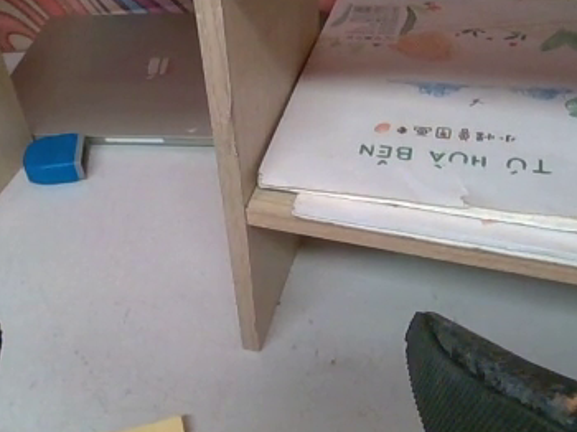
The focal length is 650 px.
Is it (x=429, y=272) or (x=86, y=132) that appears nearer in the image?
(x=429, y=272)

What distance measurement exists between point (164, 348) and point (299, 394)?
0.091m

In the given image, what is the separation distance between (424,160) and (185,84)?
336mm

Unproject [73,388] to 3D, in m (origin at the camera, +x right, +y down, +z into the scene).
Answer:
(-0.133, 0.106, 0.387)

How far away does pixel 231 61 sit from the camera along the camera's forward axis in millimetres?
264

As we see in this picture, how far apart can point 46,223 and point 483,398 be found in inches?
17.18

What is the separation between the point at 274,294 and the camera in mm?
417

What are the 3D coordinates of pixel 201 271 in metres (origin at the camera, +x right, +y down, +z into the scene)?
(-0.061, 0.039, 0.452)

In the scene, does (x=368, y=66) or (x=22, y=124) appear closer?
(x=368, y=66)

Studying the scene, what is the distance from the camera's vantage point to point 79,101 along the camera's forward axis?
58.5cm

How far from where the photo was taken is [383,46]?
38.9 centimetres

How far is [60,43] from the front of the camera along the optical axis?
2.173ft

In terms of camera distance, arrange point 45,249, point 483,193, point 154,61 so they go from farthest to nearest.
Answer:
point 154,61
point 45,249
point 483,193

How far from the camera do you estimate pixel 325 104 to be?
1.156 feet

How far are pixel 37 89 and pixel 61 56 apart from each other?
0.058m

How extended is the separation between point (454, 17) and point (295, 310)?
0.203 m

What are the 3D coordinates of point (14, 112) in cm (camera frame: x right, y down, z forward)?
(-22.5, -8.5, 51.7)

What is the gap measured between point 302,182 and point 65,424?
204 millimetres

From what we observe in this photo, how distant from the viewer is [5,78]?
500 mm

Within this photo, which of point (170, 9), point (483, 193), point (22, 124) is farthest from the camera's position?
point (170, 9)

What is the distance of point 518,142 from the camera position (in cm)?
32.1

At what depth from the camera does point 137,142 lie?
55.1 centimetres

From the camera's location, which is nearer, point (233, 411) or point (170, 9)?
point (233, 411)
